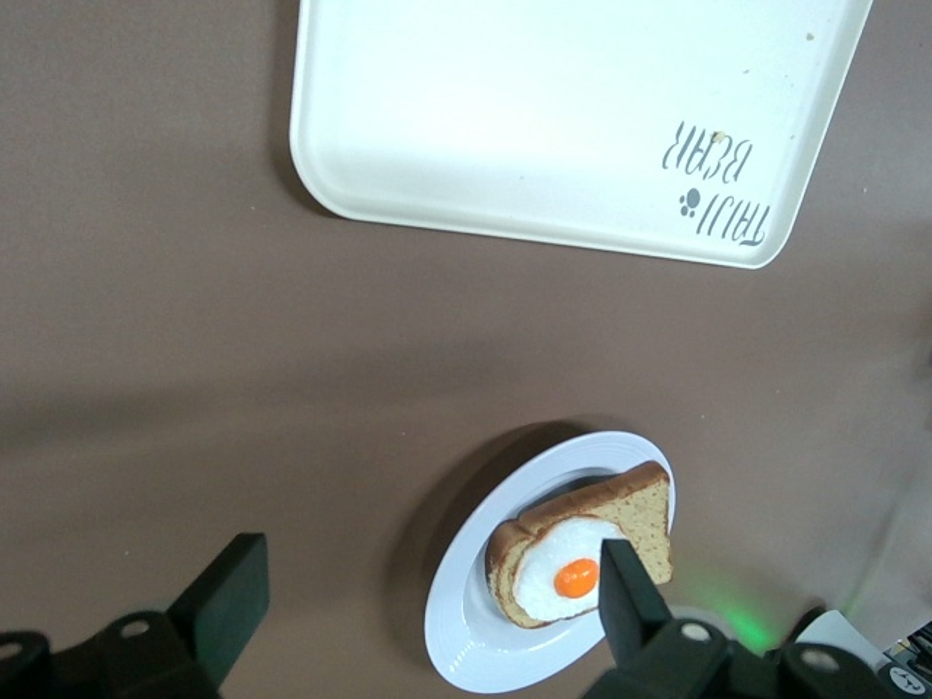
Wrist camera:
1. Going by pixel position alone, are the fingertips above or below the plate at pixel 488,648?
above
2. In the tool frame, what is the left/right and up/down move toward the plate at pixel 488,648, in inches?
right: 1, down: 7
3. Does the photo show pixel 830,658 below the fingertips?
yes
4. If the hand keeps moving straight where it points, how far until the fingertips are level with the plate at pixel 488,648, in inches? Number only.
9
